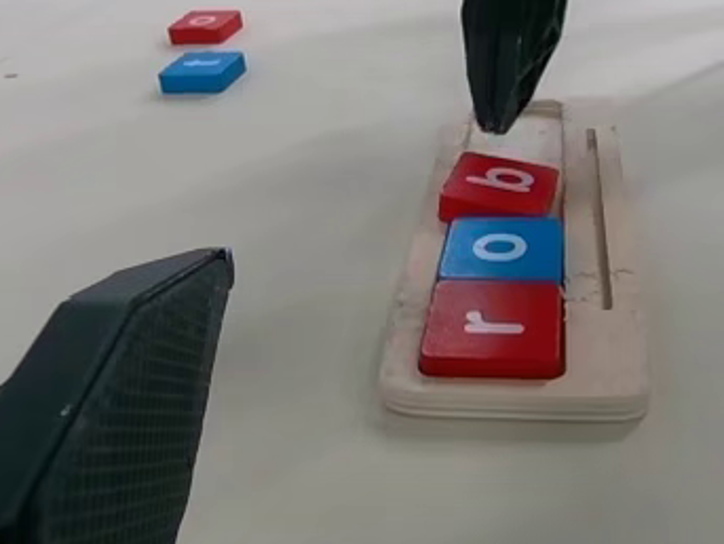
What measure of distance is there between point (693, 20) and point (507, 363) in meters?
0.280

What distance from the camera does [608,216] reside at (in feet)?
0.736

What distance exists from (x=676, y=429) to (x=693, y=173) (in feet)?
0.373

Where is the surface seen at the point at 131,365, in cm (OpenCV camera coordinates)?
(-1.9, 0.8, 7.3)

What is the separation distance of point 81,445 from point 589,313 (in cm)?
14.6

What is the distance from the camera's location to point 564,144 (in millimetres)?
261

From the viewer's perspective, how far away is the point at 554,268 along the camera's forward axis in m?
0.201

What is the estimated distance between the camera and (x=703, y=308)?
7.76 inches

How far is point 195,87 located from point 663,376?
25.9 cm

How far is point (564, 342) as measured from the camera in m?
0.182

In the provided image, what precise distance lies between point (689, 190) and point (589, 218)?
0.140 feet

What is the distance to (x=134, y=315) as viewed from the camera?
0.248ft

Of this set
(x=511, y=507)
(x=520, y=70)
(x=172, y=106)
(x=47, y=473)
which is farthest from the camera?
(x=172, y=106)

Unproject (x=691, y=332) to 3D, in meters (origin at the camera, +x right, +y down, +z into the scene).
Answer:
(0.078, 0.015, 0.190)

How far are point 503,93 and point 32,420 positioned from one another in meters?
0.214

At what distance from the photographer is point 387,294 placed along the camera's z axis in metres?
0.221

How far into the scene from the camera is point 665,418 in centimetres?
17.0

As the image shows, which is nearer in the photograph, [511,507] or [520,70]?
[511,507]

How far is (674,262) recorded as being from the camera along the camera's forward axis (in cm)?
21.5

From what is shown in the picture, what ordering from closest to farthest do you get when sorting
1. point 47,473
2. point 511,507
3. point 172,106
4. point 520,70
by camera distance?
1. point 47,473
2. point 511,507
3. point 520,70
4. point 172,106

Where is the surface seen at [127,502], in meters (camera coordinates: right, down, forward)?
(-0.019, 0.019, 0.072)

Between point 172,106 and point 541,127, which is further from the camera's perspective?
point 172,106

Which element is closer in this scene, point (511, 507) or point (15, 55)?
point (511, 507)
